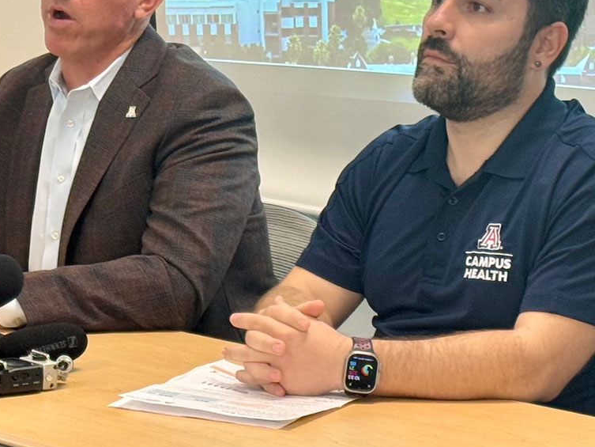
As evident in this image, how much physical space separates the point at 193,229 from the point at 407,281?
364mm

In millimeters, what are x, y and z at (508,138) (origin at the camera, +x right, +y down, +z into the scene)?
(309, -125, 2052)

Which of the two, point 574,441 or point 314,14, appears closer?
point 574,441

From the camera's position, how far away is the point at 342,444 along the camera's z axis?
1.51 metres

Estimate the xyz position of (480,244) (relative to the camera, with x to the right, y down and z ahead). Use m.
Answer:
(0.26, 0.03, 2.00)

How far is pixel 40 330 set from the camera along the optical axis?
1766 millimetres

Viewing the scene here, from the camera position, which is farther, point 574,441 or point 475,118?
point 475,118

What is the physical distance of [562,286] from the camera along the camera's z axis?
185cm

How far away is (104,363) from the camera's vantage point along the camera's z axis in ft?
6.09

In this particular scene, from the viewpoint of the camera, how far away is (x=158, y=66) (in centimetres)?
242

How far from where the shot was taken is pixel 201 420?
1577 mm

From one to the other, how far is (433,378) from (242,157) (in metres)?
0.73

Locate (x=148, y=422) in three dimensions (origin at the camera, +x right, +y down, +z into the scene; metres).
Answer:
(-0.17, 0.22, 1.56)

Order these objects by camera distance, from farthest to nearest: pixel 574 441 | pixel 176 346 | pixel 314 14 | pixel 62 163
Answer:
1. pixel 314 14
2. pixel 62 163
3. pixel 176 346
4. pixel 574 441

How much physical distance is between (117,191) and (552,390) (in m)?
0.86

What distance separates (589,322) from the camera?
6.02 feet

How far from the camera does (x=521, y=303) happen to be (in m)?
1.92

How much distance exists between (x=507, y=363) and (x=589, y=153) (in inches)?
14.1

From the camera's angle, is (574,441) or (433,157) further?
(433,157)

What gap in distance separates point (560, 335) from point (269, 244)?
0.76 metres

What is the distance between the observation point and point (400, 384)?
173 cm

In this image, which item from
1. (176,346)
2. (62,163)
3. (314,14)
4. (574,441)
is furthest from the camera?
(314,14)

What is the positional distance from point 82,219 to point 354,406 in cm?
84
